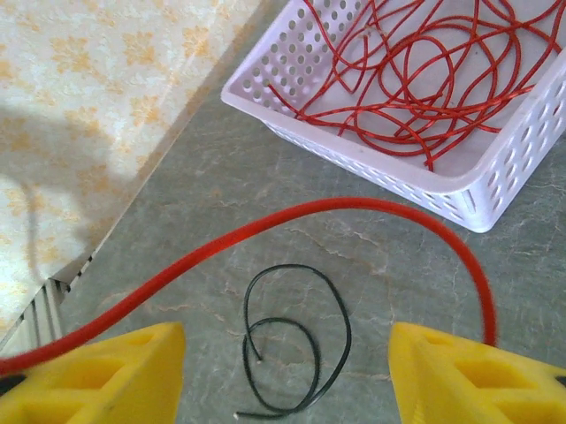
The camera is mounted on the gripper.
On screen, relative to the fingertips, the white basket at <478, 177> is higher.
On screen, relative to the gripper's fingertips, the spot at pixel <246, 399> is lower.
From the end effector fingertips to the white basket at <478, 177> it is 0.114 m.
